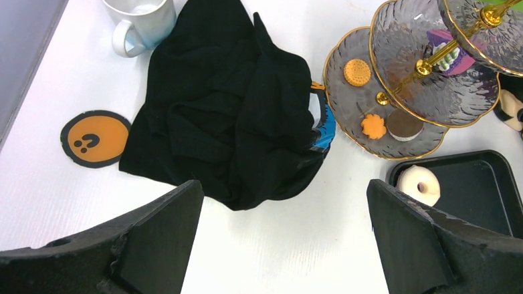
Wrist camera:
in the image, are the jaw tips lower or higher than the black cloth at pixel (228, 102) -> Lower.
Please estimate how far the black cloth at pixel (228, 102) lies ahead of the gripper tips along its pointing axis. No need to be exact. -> About 22 cm.
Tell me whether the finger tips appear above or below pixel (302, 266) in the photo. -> Above.
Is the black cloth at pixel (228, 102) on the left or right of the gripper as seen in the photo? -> Left.
